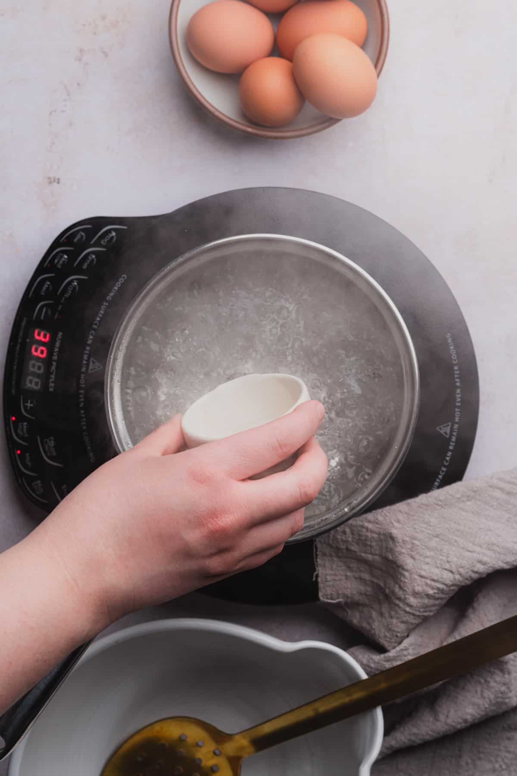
Query: Which is of larger size, the white ceramic bowl rim near 226,387 or the red digital display?
Result: The white ceramic bowl rim.
Query: Width across the red digital display, please. (Unit: millimetres)
Result: Roughly 14 millimetres.
Query: Tell me the width of the brown egg near 335,75 in the real world. (Unit: millimetres)
Result: Roughly 46 millimetres.
